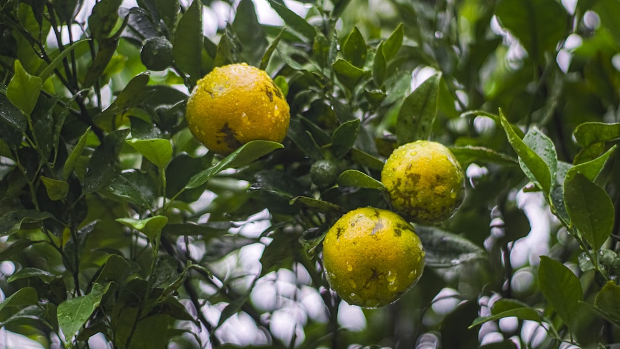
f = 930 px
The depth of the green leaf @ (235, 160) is 0.575 m.
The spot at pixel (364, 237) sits 0.567 m from the camera.
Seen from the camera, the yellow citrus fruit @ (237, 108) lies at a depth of 0.584 m.
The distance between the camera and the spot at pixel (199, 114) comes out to 0.593 m.
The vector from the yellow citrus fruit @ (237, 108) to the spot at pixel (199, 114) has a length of 0.026 m.
